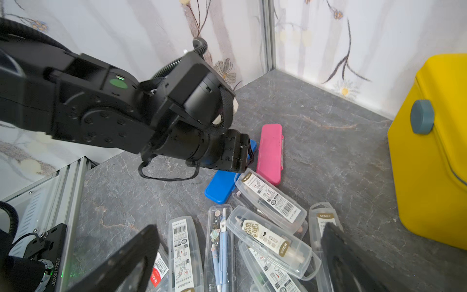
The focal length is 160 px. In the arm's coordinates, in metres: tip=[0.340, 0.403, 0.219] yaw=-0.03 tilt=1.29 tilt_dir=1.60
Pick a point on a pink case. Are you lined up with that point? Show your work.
Pink case: pixel (270, 167)
Going straight down, the gripper lands at: (264, 286)
Gap right in the picture ≈ 0.032 m
Gap up in the picture ≈ 0.182 m
Picture right, in the arm's axes = (cos(yaw), sin(yaw)) = (cos(-0.03), sin(-0.03)) = (1.000, -0.030)
Picture up, in the arm's axes = (-sin(yaw), cos(yaw)) = (0.030, 1.000)
Move = gap right * picture right + gap up * picture up = 0.032 * (1.000, -0.030) + 0.182 * (0.030, 1.000) = (0.037, 0.181) m
Goal = tip + move = (0.340, 0.403) + (0.037, 0.181) = (0.377, 0.584) m
Length of the move = sqrt(0.037^2 + 0.181^2) = 0.185 m
Lined up (within 0.02 m)? 0.185 >= 0.02, so no
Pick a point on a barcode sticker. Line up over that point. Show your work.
Barcode sticker: pixel (278, 202)
Going straight down, the gripper lands at: (264, 286)
Gap right in the picture ≈ 0.034 m
Gap up in the picture ≈ 0.098 m
Picture right, in the arm's axes = (cos(yaw), sin(yaw)) = (cos(-0.03), sin(-0.03)) = (1.000, -0.030)
Picture up, in the arm's axes = (-sin(yaw), cos(yaw)) = (0.030, 1.000)
Move = gap right * picture right + gap up * picture up = 0.034 * (1.000, -0.030) + 0.098 * (0.030, 1.000) = (0.037, 0.097) m
Goal = tip + move = (0.340, 0.403) + (0.037, 0.097) = (0.377, 0.500) m
Length of the move = sqrt(0.037^2 + 0.097^2) = 0.104 m
Lined up before moving (within 0.02 m)? 0.104 >= 0.02, so no
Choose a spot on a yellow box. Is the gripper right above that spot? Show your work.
Yellow box: pixel (428, 156)
Going straight down, the gripper lands at: (264, 286)
Gap right in the picture ≈ 0.231 m
Gap up in the picture ≈ 0.110 m
Picture right, in the arm's axes = (cos(yaw), sin(yaw)) = (cos(-0.03), sin(-0.03)) = (1.000, -0.030)
Picture up, in the arm's axes = (-sin(yaw), cos(yaw)) = (0.030, 1.000)
Move = gap right * picture right + gap up * picture up = 0.231 * (1.000, -0.030) + 0.110 * (0.030, 1.000) = (0.234, 0.103) m
Goal = tip + move = (0.340, 0.403) + (0.234, 0.103) = (0.574, 0.506) m
Length of the move = sqrt(0.234^2 + 0.103^2) = 0.256 m
Lined up (within 0.02 m)? 0.256 >= 0.02, so no
